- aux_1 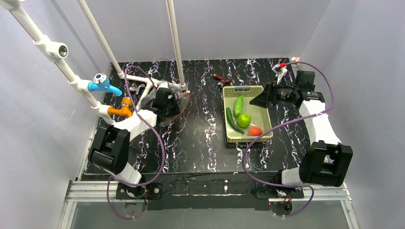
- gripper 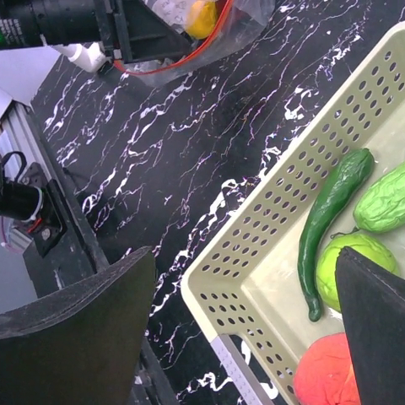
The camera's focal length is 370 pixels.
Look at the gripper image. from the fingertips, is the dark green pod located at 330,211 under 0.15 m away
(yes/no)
No
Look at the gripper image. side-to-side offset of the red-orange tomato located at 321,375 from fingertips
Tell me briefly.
About 0.05 m to the right.
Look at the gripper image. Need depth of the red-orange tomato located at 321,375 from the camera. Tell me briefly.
0.27 m, roughly.
